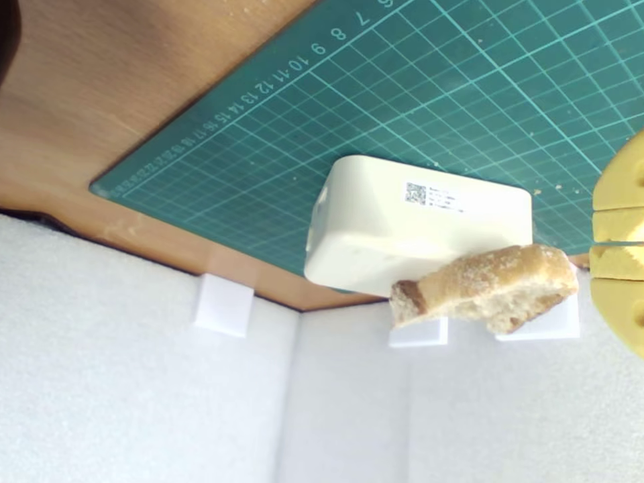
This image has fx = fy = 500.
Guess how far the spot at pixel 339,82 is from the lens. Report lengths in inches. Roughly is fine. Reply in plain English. The estimated depth of the spot at pixel 339,82 from the camera is 11 inches.
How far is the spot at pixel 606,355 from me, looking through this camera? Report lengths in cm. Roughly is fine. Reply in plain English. In this image, the depth of the spot at pixel 606,355 is roughly 44 centimeters.
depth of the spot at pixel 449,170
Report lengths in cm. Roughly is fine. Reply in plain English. From the viewpoint of this photo, the spot at pixel 449,170 is 35 centimeters away.
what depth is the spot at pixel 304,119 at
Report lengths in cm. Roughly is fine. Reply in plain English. The spot at pixel 304,119 is at a depth of 32 centimeters.
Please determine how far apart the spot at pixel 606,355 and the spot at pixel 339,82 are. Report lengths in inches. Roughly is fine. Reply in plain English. The segment joining the spot at pixel 606,355 and the spot at pixel 339,82 has a length of 13 inches.
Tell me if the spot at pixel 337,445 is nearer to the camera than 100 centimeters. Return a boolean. True
